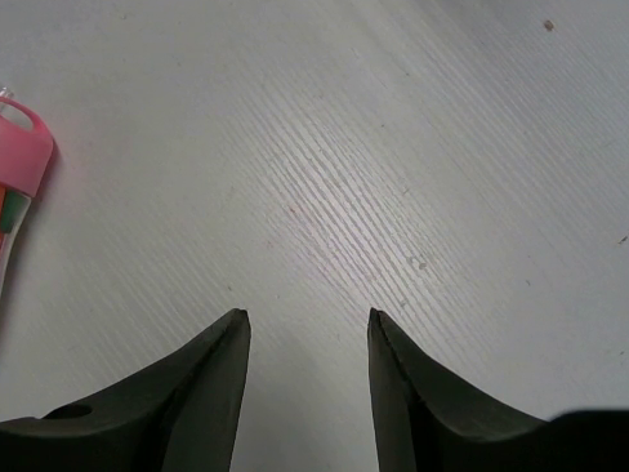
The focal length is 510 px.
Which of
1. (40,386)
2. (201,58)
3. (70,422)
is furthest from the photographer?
(201,58)

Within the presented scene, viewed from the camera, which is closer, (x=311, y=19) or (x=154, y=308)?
(x=154, y=308)

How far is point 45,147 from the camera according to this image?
0.851 feet

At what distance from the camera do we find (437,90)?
283 mm

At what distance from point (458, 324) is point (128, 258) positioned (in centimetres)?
17.6

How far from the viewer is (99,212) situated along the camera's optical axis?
0.886 feet

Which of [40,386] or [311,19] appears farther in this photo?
[311,19]

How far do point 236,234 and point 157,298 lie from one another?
53 mm

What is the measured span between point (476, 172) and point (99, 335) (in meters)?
0.217

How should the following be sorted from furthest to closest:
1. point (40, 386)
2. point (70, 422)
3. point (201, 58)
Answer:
1. point (201, 58)
2. point (40, 386)
3. point (70, 422)

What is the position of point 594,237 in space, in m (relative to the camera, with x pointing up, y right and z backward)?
(-0.001, 0.153, -0.270)

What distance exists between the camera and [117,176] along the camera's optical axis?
273mm

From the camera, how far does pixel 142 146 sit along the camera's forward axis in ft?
0.906

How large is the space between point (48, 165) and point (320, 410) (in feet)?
0.634

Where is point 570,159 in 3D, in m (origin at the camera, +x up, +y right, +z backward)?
(0.042, 0.142, -0.277)

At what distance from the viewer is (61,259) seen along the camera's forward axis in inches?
10.46

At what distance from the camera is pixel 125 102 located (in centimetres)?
28.0

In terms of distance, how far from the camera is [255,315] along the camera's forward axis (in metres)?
0.261

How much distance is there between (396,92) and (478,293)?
11.9cm

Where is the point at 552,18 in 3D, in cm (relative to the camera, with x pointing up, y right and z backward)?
(12.4, 13.7, -29.1)

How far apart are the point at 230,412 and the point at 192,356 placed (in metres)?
0.026

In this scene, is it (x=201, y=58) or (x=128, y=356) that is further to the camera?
(x=201, y=58)

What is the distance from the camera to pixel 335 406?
25.4cm
